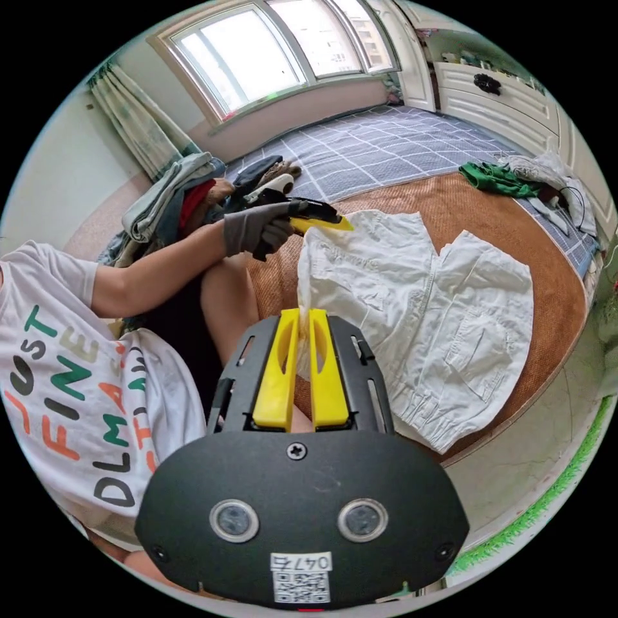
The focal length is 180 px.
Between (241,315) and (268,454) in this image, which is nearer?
(268,454)

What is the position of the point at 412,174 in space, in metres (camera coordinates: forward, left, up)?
(0.591, -0.484, 0.646)

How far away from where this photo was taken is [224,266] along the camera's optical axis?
0.409 metres

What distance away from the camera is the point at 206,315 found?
1.341ft

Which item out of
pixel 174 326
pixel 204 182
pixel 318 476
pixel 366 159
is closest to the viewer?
pixel 318 476

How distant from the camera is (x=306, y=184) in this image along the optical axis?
789mm

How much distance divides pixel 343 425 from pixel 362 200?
0.750 metres

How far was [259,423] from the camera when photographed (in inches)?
2.37

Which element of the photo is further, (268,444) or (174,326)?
(174,326)

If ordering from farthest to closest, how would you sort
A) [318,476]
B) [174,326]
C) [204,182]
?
[204,182] → [174,326] → [318,476]

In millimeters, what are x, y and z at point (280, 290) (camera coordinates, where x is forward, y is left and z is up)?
(519, 77, 74)

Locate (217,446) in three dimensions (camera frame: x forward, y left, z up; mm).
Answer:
(45, 29, -41)

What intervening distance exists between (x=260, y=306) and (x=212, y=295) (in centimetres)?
15.1

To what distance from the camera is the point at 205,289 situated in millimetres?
399

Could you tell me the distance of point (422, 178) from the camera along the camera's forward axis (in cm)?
55.9

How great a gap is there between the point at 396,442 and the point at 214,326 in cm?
44.4

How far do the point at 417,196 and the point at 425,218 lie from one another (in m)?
0.146

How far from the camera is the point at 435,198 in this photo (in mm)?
493

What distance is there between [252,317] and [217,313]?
8.9 centimetres

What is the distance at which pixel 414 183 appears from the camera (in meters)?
0.561

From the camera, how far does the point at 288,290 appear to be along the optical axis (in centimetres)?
51.0

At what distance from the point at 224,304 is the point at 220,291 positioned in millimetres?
34

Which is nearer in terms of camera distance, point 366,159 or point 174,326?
point 174,326
